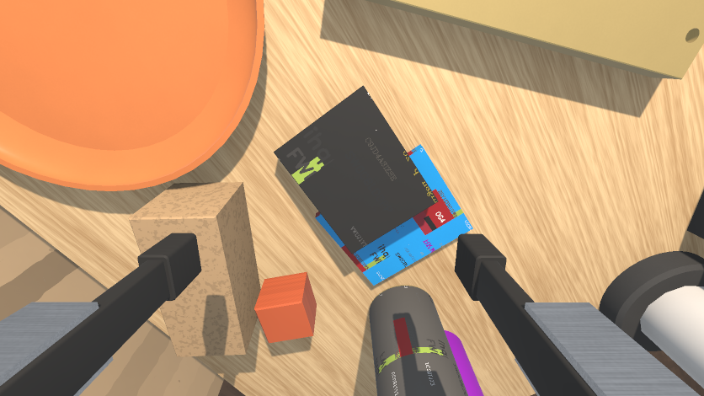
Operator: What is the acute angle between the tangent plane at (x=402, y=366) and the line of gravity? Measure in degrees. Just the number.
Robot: 0
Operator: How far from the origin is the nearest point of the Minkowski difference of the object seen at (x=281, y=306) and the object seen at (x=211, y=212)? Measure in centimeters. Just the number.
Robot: 0.4
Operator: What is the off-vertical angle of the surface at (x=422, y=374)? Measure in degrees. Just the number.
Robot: 0
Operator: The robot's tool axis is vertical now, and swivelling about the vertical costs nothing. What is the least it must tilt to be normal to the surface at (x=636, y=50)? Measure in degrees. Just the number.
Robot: 0
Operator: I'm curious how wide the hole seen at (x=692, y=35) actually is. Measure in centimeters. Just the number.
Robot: 0.7
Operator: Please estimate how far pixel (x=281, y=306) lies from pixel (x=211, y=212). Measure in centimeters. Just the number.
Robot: 8.2
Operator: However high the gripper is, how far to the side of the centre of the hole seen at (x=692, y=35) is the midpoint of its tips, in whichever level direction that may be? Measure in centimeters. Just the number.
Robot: 20.4
